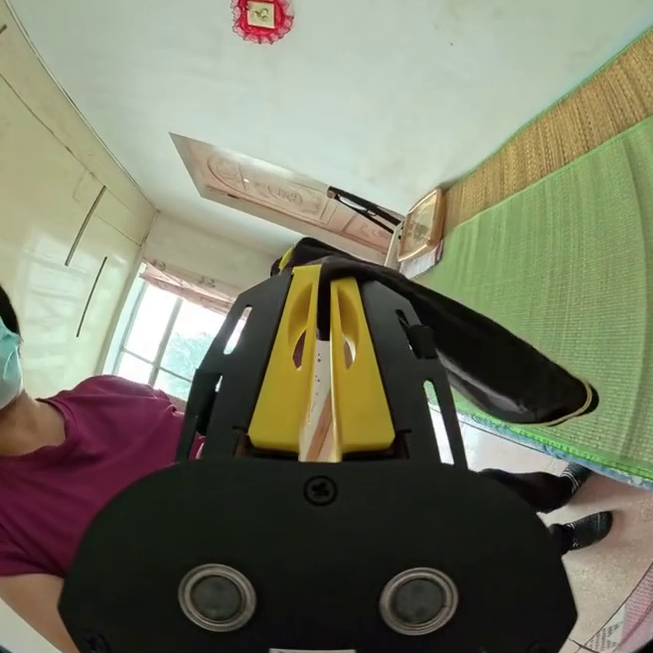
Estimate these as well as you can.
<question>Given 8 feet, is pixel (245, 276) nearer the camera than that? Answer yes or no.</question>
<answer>No.</answer>
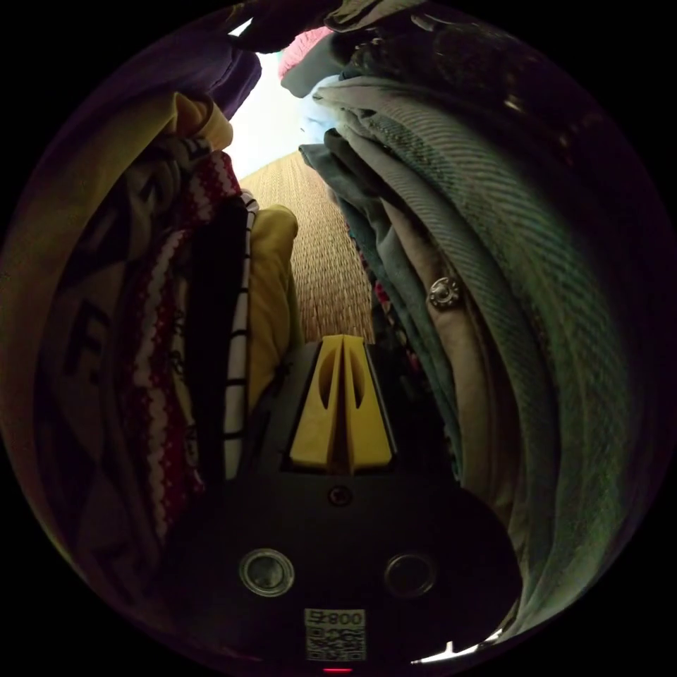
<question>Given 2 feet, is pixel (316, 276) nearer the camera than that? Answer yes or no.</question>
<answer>Yes.</answer>
